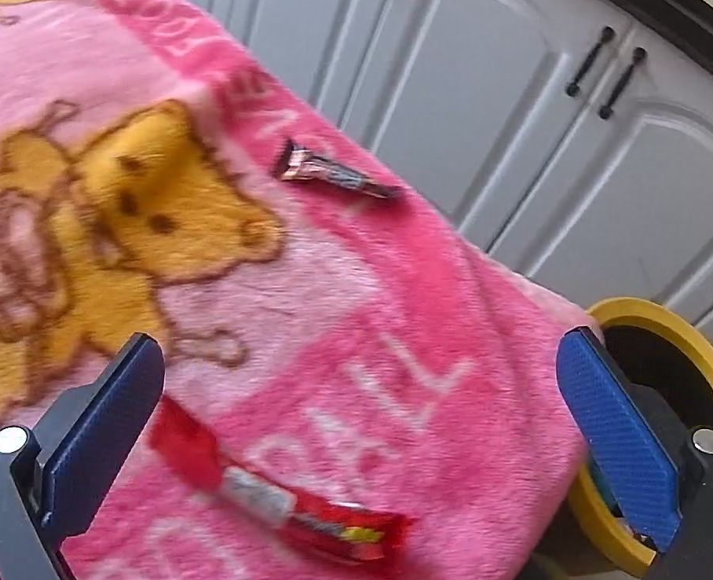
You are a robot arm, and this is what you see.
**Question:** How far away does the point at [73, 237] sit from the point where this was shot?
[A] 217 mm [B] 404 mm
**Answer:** A

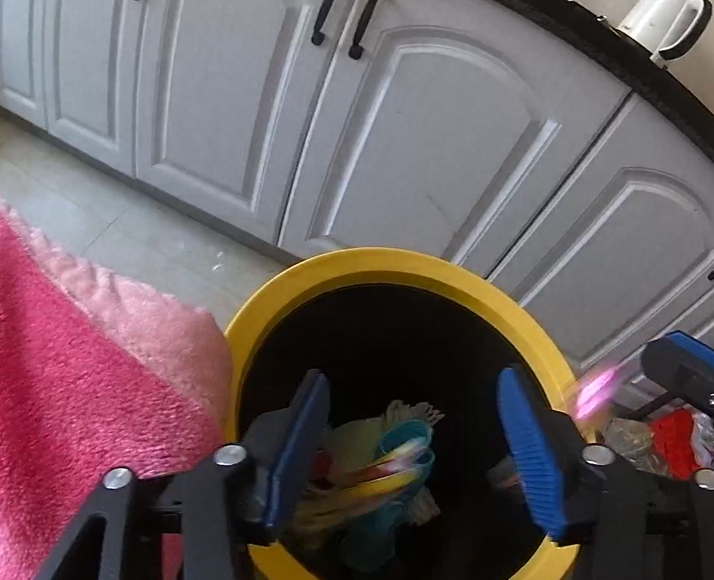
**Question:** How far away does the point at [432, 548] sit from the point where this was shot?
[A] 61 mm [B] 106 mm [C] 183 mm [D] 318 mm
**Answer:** D

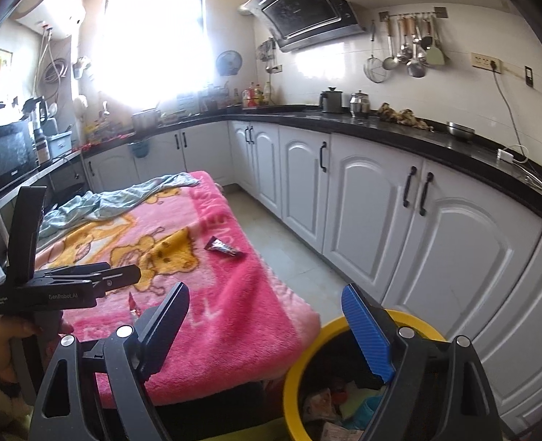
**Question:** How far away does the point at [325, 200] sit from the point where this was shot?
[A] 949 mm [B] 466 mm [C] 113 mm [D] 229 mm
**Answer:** A

